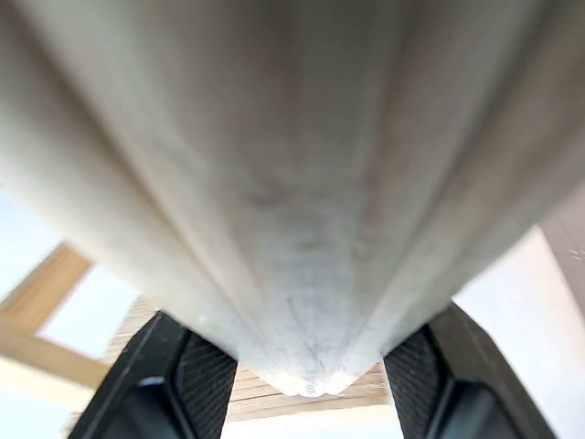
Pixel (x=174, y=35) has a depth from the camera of 0.03m.
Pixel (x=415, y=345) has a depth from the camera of 0.06m.
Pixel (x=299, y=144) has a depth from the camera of 0.04m.
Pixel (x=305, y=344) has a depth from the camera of 0.07m.
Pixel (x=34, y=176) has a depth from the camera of 0.04m.
